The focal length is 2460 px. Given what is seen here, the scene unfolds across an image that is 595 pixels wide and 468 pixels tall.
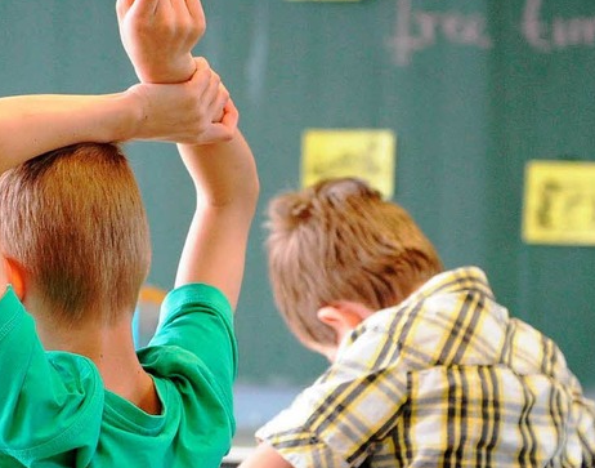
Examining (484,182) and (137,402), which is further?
(484,182)

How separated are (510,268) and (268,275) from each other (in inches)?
19.4

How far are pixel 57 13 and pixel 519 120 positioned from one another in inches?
38.2

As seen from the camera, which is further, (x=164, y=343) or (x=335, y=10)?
(x=335, y=10)

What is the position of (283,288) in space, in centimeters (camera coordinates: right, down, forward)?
(-2, 8, 341)

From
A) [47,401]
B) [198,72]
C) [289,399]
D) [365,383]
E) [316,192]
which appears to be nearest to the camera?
[47,401]

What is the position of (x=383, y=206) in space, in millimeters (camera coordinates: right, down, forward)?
(118, -37, 3403)

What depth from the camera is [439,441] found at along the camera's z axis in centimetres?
275

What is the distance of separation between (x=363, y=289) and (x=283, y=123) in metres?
1.77

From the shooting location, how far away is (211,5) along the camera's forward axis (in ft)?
16.5

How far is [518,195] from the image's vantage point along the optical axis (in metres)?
5.00

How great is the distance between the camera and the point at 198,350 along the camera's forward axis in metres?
2.21

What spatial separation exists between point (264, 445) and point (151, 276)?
7.36 feet

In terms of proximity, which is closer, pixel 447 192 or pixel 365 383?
pixel 365 383

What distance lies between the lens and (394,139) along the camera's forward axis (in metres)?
5.01

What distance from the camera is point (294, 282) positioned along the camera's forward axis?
11.1 feet

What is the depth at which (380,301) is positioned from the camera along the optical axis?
330cm

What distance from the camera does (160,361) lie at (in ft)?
7.00

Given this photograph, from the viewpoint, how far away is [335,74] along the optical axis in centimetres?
503

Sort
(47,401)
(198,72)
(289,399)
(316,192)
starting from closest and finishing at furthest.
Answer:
(47,401) → (198,72) → (316,192) → (289,399)

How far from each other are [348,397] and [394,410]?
55mm

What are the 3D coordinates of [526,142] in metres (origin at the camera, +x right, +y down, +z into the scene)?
(0.46, -0.19, 5.01)

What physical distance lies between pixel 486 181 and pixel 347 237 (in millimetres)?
1724
